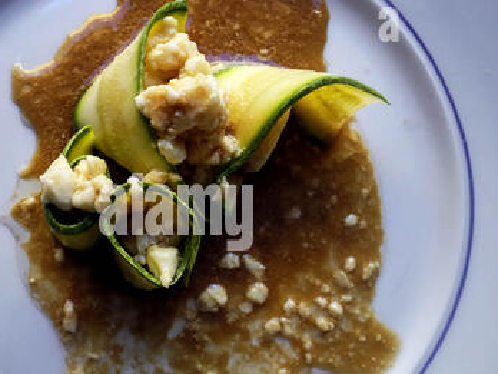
### How far does the camera sit from the cheese crumb near <77, 185>?
(A) 33 cm
(B) 17 cm
(A) 33 cm

### How far away from the viewer does the crumbled white cheese near <183, 101> sit?
(A) 16 cm
(B) 32 cm
(C) 8 cm
(D) 64 cm
(B) 32 cm

### How far from the camera would you say the green zucchini slice near <276, 102> is?
(A) 49 cm
(B) 33 cm
(B) 33 cm

